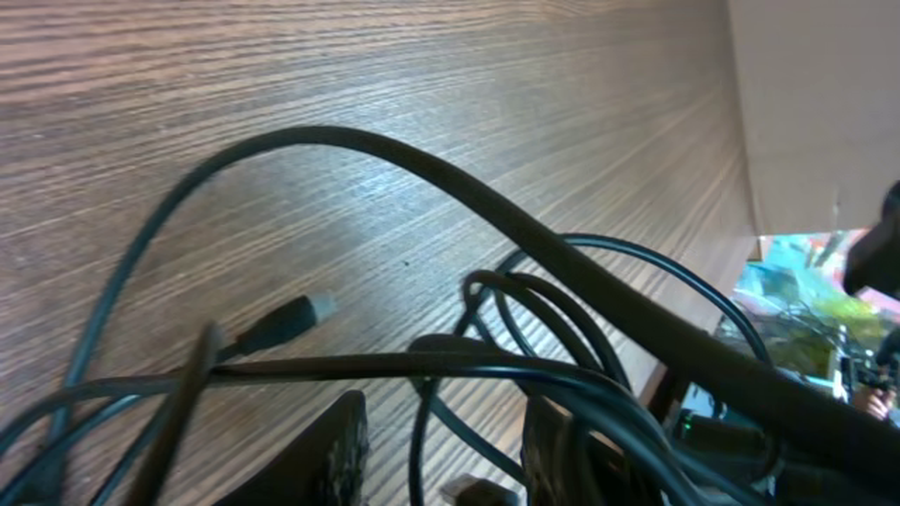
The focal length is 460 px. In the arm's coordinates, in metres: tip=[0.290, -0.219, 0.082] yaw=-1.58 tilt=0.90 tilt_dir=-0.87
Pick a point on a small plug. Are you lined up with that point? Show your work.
Small plug: at (288, 326)
Where the gripper would land, going straight down: (260, 360)
Offset right in the image ~ 0.010 m
Offset up in the image ~ 0.012 m
Image right, in the arm's axes = (cos(yaw), sin(yaw)) = (cos(-1.58), sin(-1.58)) = (-0.009, -1.000)
Image up, in the arm's axes = (-sin(yaw), cos(yaw)) = (1.000, -0.009)
Move = offset right * image right + offset up * image up = 0.010 * (-0.009, -1.000) + 0.012 * (1.000, -0.009) = (0.012, -0.010) m
Target = tip + move = (0.290, -0.219) + (0.012, -0.010) = (0.302, -0.229) m
Distance to move = sqrt(0.012**2 + (-0.010)**2) = 0.016 m
Lined up (within 0.02 m)? 0.016 < 0.02, so yes
